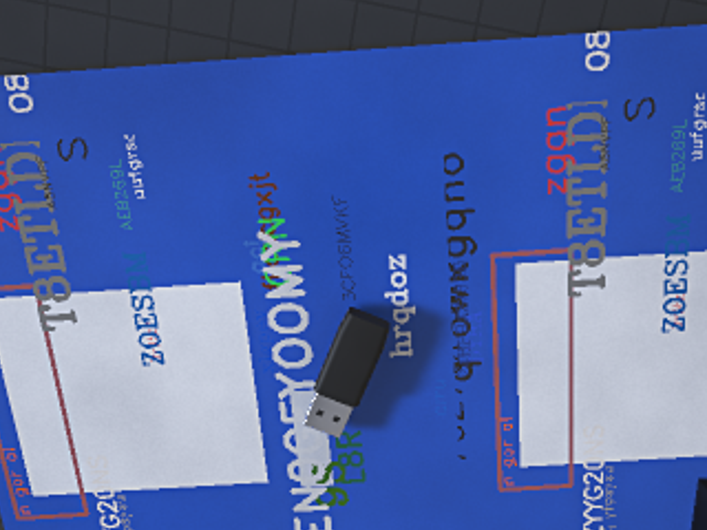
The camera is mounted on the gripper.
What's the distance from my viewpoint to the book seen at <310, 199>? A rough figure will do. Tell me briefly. Roughly 22 centimeters from the viewpoint.
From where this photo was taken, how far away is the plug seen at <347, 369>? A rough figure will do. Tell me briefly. About 22 centimeters.
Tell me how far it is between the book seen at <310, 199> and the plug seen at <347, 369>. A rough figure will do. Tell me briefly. Looks like 5 centimeters.
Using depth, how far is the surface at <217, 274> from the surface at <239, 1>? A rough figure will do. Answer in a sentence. The distance is about 8 centimeters.
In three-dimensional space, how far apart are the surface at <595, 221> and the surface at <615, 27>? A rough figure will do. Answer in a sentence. The distance is about 5 centimeters.
